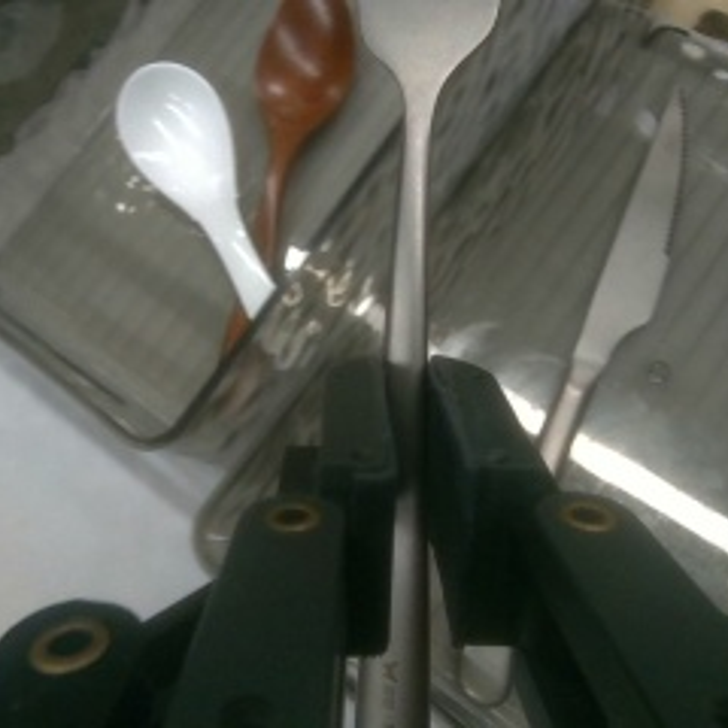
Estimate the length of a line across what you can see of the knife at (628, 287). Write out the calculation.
Actual span ≈ 2.0 cm
Opposite edges: (602, 278), (656, 298)
Span in the image = √((656 - 602)² + (298 - 278)²) = 58 px
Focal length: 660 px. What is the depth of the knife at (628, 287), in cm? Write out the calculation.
Depth = focal length · actual span / span in the image = 660 · 2.0 / 58 = 22.8 cm
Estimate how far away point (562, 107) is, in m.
0.247
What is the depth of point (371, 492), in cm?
6.4
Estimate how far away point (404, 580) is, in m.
0.085
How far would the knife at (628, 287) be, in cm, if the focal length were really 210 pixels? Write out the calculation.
Depth = focal length · actual span / span in the image = 210 · 2.0 / 58 = 7.2 cm
